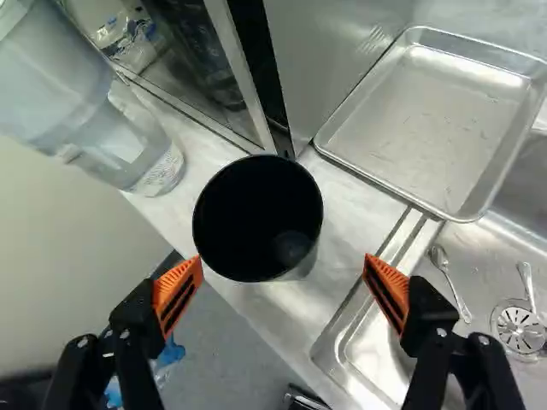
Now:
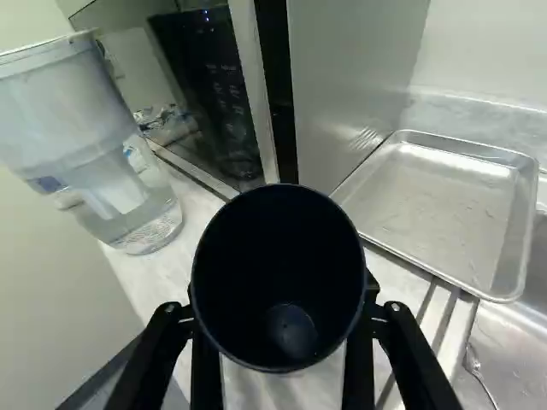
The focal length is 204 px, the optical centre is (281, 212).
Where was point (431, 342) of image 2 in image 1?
[395, 254]
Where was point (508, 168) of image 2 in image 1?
[521, 78]
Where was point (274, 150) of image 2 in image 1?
[257, 96]
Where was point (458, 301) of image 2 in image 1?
[428, 221]
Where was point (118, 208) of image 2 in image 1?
[124, 159]
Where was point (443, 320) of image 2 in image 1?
[410, 237]
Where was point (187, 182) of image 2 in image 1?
[177, 115]
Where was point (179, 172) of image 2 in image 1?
[165, 104]
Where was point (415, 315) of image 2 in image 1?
[388, 232]
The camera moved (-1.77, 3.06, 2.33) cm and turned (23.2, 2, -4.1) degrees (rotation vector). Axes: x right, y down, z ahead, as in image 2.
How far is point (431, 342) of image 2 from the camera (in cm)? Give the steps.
Same point in image 1: (395, 254)
Lens distortion: small
Corrected for the turn = (395, 254) rotated by (-23.2, -2, 4.1) degrees = (400, 362)
Parallax in x = 400 - 431 = -31 px
Pixels from centre = 400 - 281 = 119 px
Depth = (focal length × move right - pixels from centre × move ahead) / parallax = (204 × (-1.77) - 119 × 2.33) / (-31) = (-361.08 - 277.27) / (-31) = -638.35 / (-31) = 20.6 cm
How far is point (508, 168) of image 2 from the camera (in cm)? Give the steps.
Same point in image 1: (521, 78)
Lens distortion: too large to triangulate
Estimated depth ≈ 34.8 cm
